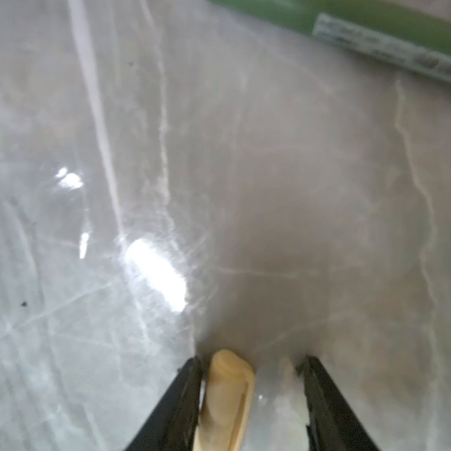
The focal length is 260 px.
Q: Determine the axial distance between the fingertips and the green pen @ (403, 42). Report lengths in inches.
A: Approx. 0.6 in.
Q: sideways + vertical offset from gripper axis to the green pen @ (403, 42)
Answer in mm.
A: 38 mm right / 96 mm up.
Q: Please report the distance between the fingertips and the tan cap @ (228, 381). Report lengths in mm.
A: Approx. 9 mm.
